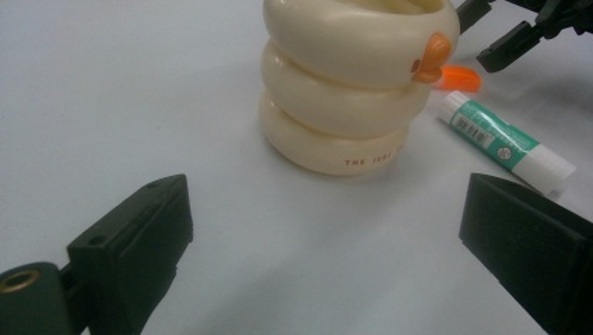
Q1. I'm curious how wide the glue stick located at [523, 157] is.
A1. I'd put it at 26 millimeters.

